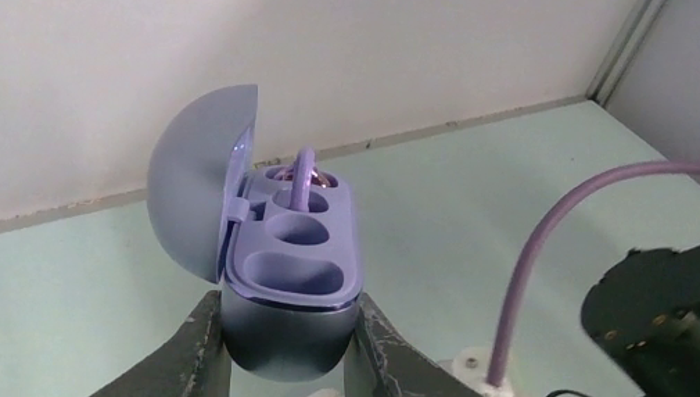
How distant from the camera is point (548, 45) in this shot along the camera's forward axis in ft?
2.73

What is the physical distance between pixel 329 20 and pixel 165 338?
0.35 meters

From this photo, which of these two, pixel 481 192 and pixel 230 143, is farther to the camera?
pixel 481 192

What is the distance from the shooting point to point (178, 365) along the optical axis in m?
0.09

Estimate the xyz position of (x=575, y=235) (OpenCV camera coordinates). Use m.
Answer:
(0.257, 0.043, 0.705)

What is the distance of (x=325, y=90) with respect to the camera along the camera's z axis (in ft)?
2.24

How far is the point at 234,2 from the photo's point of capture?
1.807 ft

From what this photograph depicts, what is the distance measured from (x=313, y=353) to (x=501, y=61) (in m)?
0.76

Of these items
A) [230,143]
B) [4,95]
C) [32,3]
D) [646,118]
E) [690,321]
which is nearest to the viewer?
[230,143]

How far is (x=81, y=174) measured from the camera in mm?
585

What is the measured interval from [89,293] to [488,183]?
1.556 ft

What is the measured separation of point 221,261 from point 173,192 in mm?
16

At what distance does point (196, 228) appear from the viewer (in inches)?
4.24

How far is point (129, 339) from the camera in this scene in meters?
0.49

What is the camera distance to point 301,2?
0.59 metres

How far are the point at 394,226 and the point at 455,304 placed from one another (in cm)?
11.2

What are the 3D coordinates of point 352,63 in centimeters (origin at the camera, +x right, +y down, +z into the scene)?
(0.1, -15.0, 67.6)

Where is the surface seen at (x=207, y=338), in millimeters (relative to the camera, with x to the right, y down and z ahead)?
(-26, 25, 104)

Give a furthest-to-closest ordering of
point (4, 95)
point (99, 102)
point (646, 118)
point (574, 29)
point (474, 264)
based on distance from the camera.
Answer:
point (646, 118), point (574, 29), point (474, 264), point (99, 102), point (4, 95)

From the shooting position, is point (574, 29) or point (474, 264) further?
point (574, 29)

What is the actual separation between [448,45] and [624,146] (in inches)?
12.28

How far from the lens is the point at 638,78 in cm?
92.8

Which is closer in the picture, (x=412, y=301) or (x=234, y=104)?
(x=234, y=104)
